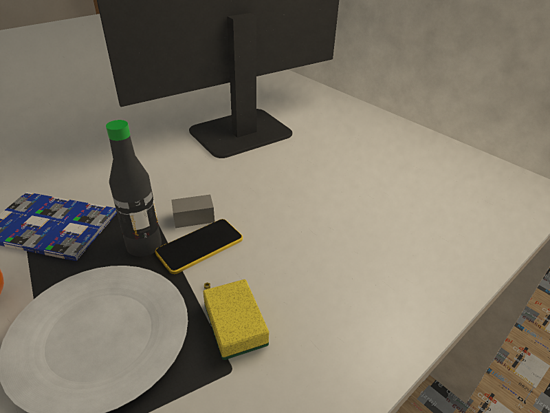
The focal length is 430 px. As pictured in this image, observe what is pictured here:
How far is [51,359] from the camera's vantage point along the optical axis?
1.846ft

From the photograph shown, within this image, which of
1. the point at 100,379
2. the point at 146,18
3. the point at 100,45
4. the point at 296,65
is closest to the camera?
the point at 100,379

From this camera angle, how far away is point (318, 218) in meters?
0.812

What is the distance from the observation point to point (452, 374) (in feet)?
4.653

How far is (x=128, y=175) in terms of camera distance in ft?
2.064

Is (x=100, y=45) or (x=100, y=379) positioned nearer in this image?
(x=100, y=379)

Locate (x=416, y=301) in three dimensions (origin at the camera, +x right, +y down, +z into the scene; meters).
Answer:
(0.219, 0.147, 0.660)

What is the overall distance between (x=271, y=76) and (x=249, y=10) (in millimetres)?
464

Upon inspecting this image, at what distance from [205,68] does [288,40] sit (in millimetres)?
218

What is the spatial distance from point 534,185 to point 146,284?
817 millimetres

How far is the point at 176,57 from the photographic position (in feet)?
2.835

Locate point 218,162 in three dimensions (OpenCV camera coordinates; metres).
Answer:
(-0.128, -0.100, 0.959)

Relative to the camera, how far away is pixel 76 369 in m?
0.553

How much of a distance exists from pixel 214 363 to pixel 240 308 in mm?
79

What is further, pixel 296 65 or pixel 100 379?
pixel 296 65

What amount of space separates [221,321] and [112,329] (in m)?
0.158

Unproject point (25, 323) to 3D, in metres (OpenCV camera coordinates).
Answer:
(-0.349, 0.163, 0.597)

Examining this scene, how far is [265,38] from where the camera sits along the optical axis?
0.958 metres

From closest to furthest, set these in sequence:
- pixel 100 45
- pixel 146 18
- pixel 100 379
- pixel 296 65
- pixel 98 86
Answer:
pixel 100 379, pixel 146 18, pixel 296 65, pixel 98 86, pixel 100 45

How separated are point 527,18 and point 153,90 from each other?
76.3 cm

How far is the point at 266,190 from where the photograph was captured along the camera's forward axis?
0.879m

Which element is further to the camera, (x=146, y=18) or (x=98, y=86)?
(x=98, y=86)

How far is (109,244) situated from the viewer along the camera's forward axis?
0.743m
